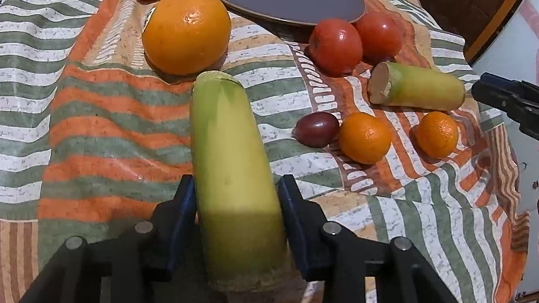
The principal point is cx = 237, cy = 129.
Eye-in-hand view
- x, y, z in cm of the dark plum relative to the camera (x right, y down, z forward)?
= 4.6, 0.6, 13.9
